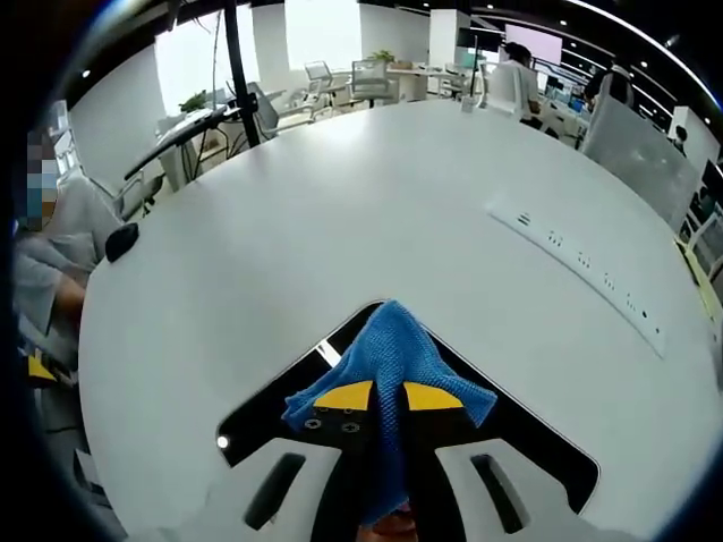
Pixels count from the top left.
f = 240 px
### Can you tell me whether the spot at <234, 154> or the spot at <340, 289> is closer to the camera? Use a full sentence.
Of the spot at <234, 154> and the spot at <340, 289>, the camera is closer to the spot at <340, 289>.

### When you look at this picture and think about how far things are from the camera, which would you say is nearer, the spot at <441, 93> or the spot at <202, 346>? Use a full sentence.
Looking at the spot at <441, 93> and the spot at <202, 346>, the camera sits closer to the spot at <202, 346>.

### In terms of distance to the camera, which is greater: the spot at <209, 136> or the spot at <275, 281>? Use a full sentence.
Between the spot at <209, 136> and the spot at <275, 281>, the more distant from the lens is the spot at <209, 136>.

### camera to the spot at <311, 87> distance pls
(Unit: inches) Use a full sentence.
The spot at <311, 87> sits 116.5 inches from the camera.

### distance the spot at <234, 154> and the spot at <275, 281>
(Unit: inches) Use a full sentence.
The spot at <234, 154> and the spot at <275, 281> sit about 33.5 inches from each other.

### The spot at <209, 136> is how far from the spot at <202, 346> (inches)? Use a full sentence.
Measured point to point, the spot at <202, 346> and the spot at <209, 136> are 170.3 inches apart.

